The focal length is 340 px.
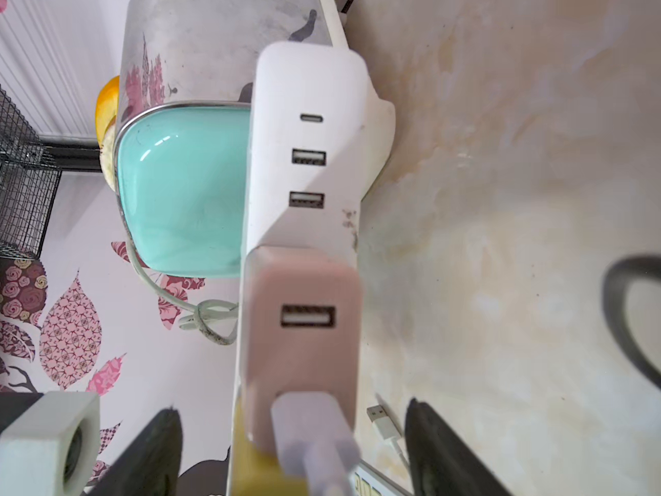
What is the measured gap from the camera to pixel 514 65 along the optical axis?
0.171 metres

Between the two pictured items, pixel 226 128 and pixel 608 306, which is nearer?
pixel 608 306

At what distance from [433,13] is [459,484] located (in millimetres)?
232

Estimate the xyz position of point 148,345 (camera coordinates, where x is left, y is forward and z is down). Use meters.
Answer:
(0.319, 0.573, 0.157)

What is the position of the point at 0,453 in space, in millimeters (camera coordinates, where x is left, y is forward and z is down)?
(106, 101, 61)

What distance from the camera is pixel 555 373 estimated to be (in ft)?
0.529

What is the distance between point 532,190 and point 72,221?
65.8cm

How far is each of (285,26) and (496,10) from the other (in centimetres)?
14.2

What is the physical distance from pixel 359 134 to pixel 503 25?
0.112m

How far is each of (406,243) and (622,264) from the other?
12.0cm

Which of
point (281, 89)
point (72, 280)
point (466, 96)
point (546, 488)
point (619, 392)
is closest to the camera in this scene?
point (281, 89)

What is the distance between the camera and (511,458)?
0.182 meters

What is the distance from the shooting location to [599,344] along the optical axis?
146mm

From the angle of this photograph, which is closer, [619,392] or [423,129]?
[619,392]

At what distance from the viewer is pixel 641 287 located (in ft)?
0.439

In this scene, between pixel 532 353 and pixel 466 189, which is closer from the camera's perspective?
pixel 532 353

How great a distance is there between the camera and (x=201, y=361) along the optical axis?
60.9 centimetres

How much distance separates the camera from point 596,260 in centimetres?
14.6

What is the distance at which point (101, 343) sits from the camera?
543 millimetres

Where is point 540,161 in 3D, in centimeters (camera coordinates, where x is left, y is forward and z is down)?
(-9.1, 16.2, -3.6)

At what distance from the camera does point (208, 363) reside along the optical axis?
61.3 centimetres

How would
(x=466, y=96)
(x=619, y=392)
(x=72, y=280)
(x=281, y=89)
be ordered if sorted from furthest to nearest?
1. (x=72, y=280)
2. (x=466, y=96)
3. (x=619, y=392)
4. (x=281, y=89)

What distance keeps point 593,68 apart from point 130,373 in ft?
2.163
